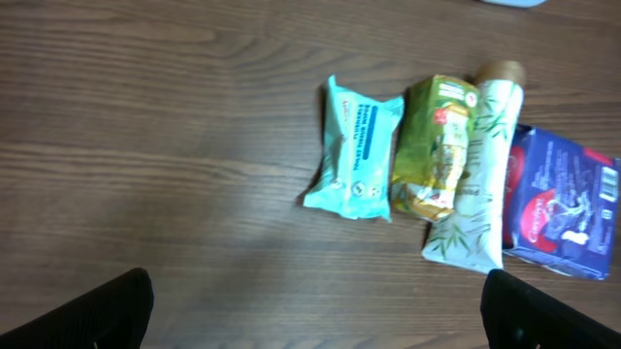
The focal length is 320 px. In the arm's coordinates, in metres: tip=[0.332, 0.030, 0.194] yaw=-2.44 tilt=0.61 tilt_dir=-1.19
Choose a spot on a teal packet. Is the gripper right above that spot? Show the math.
Teal packet: pixel (350, 190)
Spot straight below the gripper: (263, 236)
Gap right in the picture ≈ 0.073 m
Gap up in the picture ≈ 0.042 m
Picture right, in the arm's axes = (cos(yaw), sin(yaw)) = (cos(-2.44), sin(-2.44)) = (-0.764, -0.645)
Picture up, in the arm's axes = (-sin(yaw), cos(yaw)) = (0.645, -0.764)
Move = gap right * picture right + gap up * picture up = 0.073 * (-0.764, -0.645) + 0.042 * (0.645, -0.764) = (-0.029, -0.079) m
New position = tip + move = (0.332, 0.030) + (-0.029, -0.079) = (0.303, -0.049) m
Length of the move = sqrt((-0.029)^2 + (-0.079)^2) = 0.084 m
Lined up (within 0.02 m)? 0.084 >= 0.02, so no
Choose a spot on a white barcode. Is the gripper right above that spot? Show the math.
White barcode: pixel (604, 190)
Spot straight below the gripper: (263, 236)
Gap right in the picture ≈ 0.328 m
Gap up in the picture ≈ 0.045 m
Picture right, in the arm's axes = (cos(yaw), sin(yaw)) = (cos(-2.44), sin(-2.44)) = (-0.764, -0.645)
Picture up, in the arm's axes = (-sin(yaw), cos(yaw)) = (0.645, -0.764)
Move = gap right * picture right + gap up * picture up = 0.328 * (-0.764, -0.645) + 0.045 * (0.645, -0.764) = (-0.222, -0.246) m
New position = tip + move = (0.332, 0.030) + (-0.222, -0.246) = (0.110, -0.216) m
Length of the move = sqrt((-0.222)^2 + (-0.246)^2) = 0.331 m
Lined up (within 0.02 m)? 0.331 >= 0.02, so no
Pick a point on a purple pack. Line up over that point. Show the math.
Purple pack: pixel (561, 185)
Spot straight below the gripper: (263, 236)
Gap right in the picture ≈ 0.273 m
Gap up in the picture ≈ 0.048 m
Picture right, in the arm's axes = (cos(yaw), sin(yaw)) = (cos(-2.44), sin(-2.44)) = (-0.764, -0.645)
Picture up, in the arm's axes = (-sin(yaw), cos(yaw)) = (0.645, -0.764)
Move = gap right * picture right + gap up * picture up = 0.273 * (-0.764, -0.645) + 0.048 * (0.645, -0.764) = (-0.178, -0.213) m
New position = tip + move = (0.332, 0.030) + (-0.178, -0.213) = (0.154, -0.183) m
Length of the move = sqrt((-0.178)^2 + (-0.213)^2) = 0.278 m
Lined up before the move (within 0.02 m)? 0.278 >= 0.02, so no
